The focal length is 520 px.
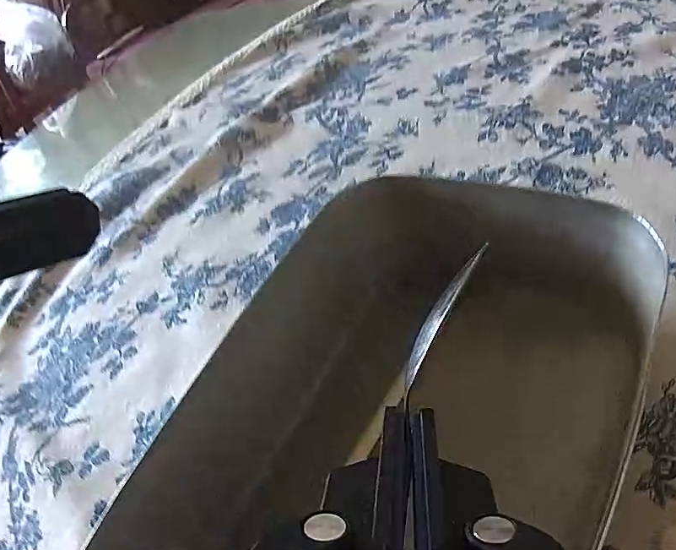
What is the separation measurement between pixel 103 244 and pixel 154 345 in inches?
5.01

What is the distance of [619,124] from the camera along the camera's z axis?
26.6 centimetres

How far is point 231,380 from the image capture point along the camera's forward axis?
0.163 metres

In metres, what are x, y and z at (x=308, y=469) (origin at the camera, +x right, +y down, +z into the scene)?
(-0.012, 0.069, 0.178)

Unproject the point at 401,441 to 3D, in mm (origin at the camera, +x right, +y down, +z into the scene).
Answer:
(13, 35, 105)

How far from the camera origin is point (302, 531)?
75 mm

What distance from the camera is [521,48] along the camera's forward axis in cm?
37.1

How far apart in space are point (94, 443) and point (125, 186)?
0.755 feet

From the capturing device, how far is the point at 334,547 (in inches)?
2.86

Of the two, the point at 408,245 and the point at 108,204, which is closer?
the point at 408,245

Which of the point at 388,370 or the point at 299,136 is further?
the point at 299,136

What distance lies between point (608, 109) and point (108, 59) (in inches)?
57.87

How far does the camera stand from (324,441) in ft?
0.605

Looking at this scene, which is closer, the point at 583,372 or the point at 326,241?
the point at 583,372

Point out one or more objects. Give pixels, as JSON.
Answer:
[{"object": "metal spoon", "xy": [440, 319]}]

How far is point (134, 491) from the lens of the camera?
0.134 metres

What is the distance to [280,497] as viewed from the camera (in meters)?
0.173

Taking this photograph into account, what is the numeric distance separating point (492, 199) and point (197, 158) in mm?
257
